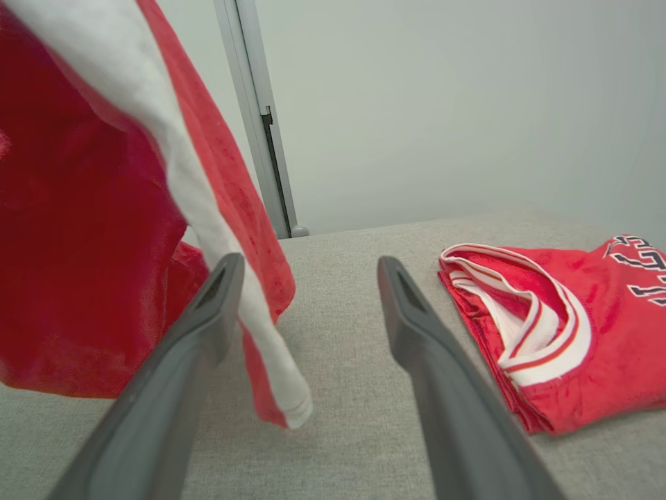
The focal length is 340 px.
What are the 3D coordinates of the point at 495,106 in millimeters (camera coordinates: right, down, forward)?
(297, -263, 628)

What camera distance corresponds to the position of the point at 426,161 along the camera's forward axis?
0.681m

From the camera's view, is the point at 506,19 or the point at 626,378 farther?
the point at 506,19

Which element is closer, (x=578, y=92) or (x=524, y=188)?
(x=578, y=92)

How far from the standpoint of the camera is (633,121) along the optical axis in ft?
2.076

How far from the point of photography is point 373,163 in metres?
0.686

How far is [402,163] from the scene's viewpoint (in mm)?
685

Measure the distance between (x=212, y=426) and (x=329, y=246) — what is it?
252mm

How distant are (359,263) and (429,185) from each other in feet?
1.309

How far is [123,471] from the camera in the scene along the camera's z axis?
50 mm

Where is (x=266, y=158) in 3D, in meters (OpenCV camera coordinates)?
(-0.137, -0.190, 0.694)

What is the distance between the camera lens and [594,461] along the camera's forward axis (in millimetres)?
187

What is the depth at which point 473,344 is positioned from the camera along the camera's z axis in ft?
0.856

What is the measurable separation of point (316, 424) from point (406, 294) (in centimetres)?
16.3

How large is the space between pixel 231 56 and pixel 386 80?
0.924 ft

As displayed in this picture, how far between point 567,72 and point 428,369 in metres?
0.734

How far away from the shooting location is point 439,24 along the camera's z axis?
0.565 metres

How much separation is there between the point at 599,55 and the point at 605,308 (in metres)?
0.564

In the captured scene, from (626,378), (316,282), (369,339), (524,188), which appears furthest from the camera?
(524,188)

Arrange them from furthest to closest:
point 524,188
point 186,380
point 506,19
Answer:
1. point 524,188
2. point 506,19
3. point 186,380

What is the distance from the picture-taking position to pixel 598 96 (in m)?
0.614

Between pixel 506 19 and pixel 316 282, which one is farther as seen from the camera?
pixel 506 19

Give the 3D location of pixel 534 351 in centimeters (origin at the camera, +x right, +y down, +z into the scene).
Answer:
(12.9, 6.5, 22.3)
